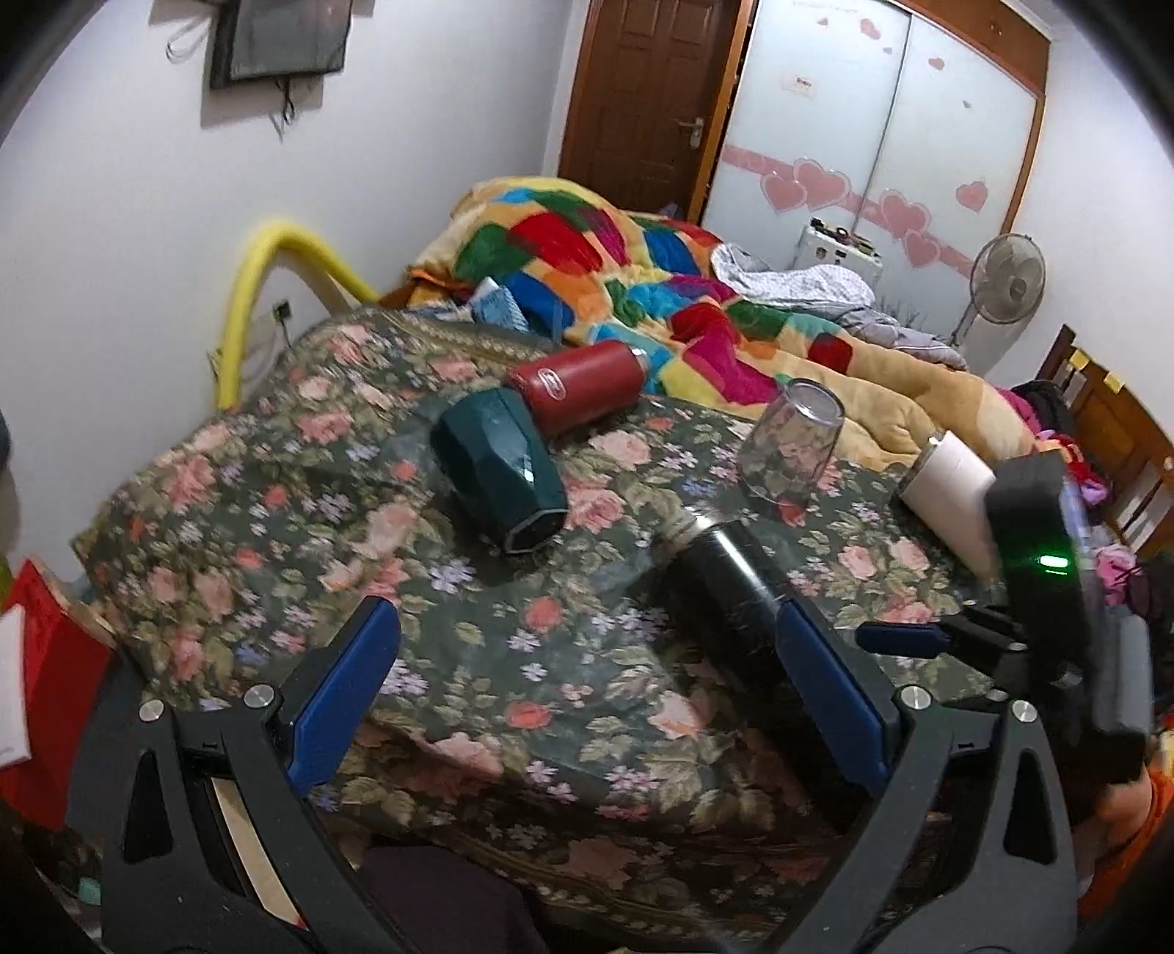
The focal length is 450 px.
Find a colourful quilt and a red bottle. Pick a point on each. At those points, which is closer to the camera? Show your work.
Colourful quilt: pixel (588, 269), depth: about 70.9 cm
Red bottle: pixel (569, 389), depth: about 33.0 cm
Compare the depths: 33.0 < 70.9
Answer: red bottle
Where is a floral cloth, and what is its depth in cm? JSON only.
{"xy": [544, 730], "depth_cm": 20.7}
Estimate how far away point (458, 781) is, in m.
0.24
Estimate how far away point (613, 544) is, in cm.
29.7
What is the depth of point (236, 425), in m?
0.37
